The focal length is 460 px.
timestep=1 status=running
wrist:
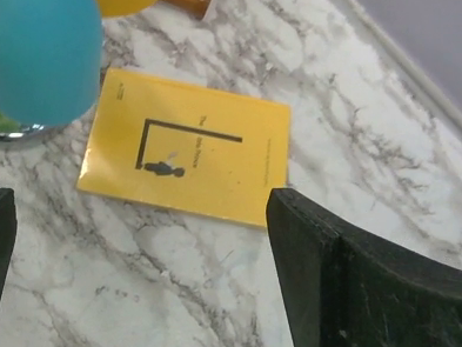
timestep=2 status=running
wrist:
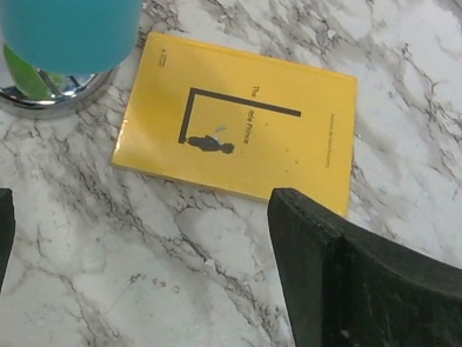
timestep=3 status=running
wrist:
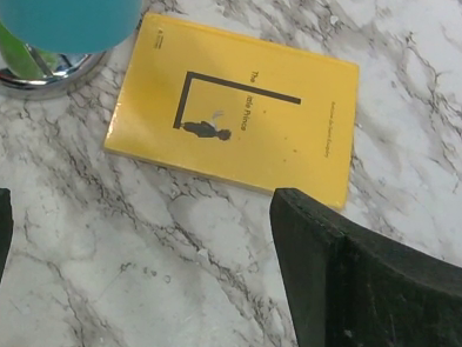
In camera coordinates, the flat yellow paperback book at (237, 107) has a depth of forty-two centimetres.
